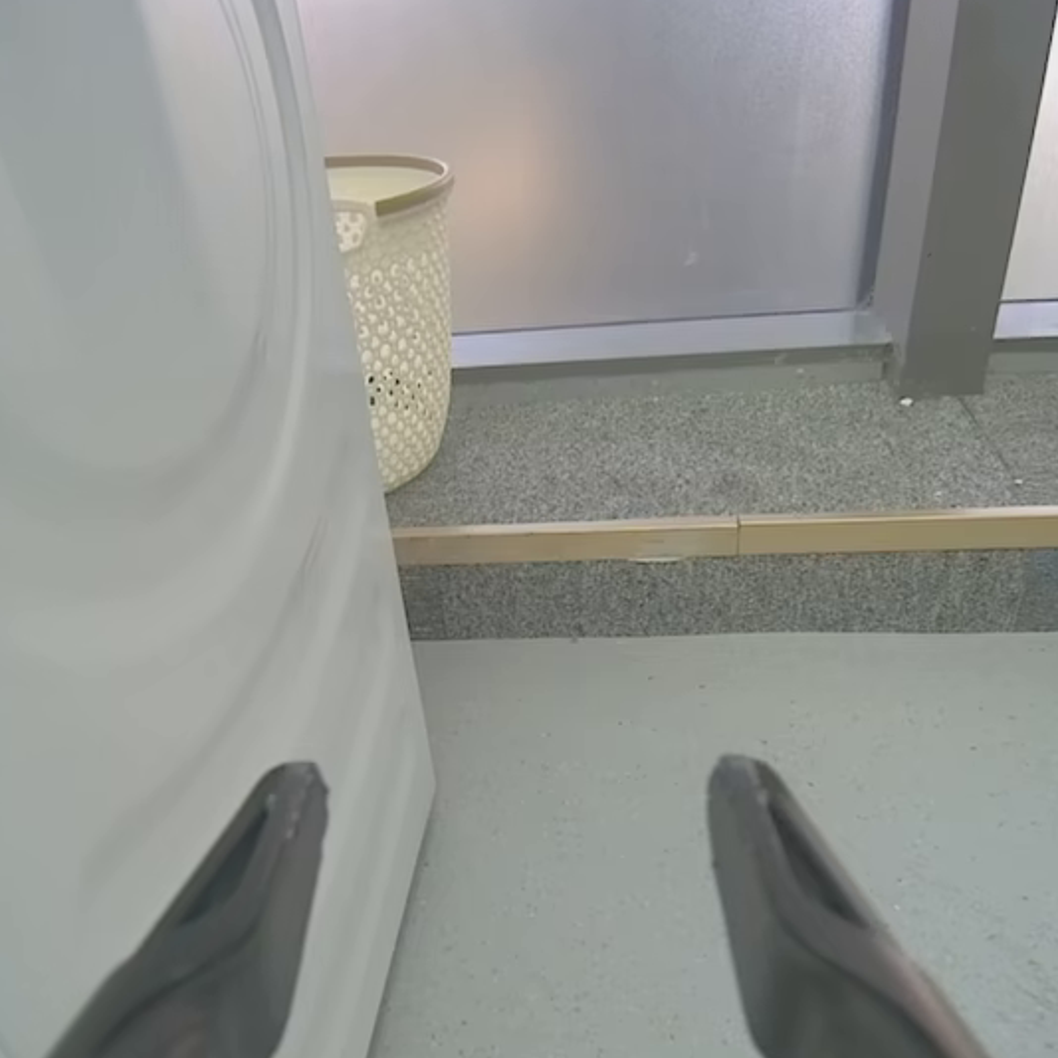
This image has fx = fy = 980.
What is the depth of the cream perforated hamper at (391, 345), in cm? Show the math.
Real size ≈ 28.2 cm
Edges: (391, 155), (391, 490)
Apparent size = 490 - 155 = 335 px
Distance = focal length * real size / apparent size = 980 * 28.2 / 335 = 82.5 cm
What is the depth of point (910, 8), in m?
0.863
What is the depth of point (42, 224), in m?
0.246
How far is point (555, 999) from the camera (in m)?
0.598
